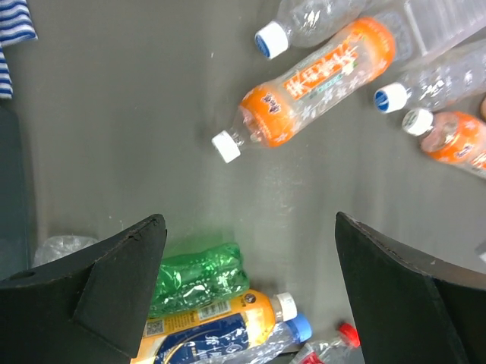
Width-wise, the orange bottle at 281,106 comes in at 6 cm.
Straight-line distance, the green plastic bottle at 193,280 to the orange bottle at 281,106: 19 cm.
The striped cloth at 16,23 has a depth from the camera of 27 cm.
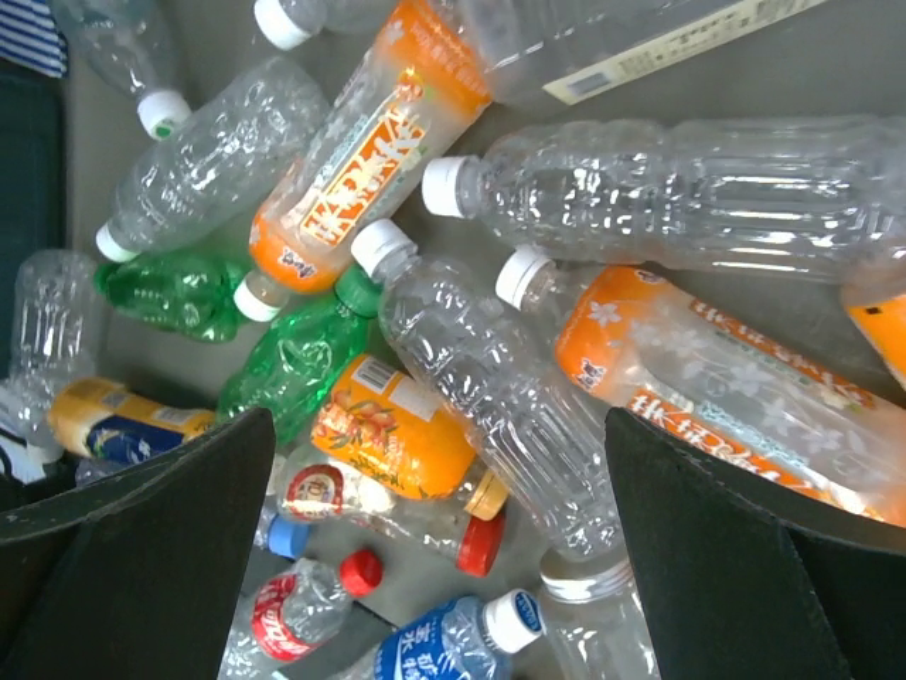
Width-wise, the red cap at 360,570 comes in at 3 cm.
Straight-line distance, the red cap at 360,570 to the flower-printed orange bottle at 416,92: 32 cm.
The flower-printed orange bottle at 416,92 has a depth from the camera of 26 cm.
